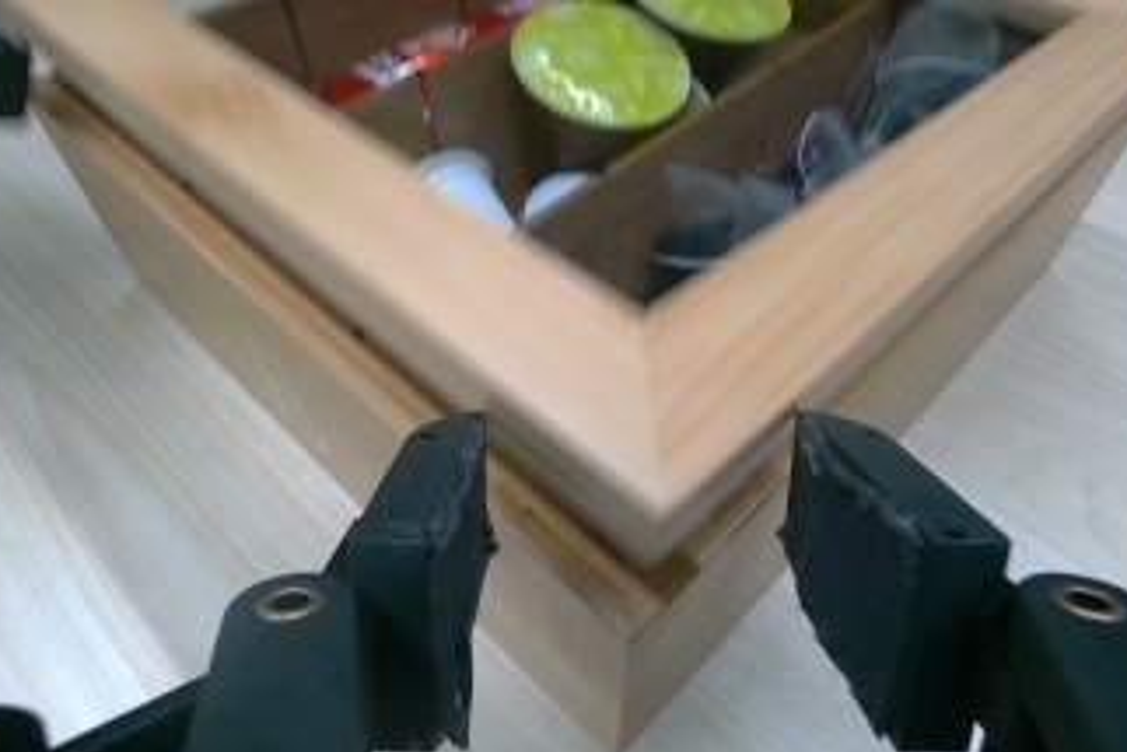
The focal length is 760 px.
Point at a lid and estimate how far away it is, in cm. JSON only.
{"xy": [596, 61], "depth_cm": 21.9}
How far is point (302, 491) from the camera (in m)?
0.215
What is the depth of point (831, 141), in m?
0.218
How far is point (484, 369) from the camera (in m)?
0.092
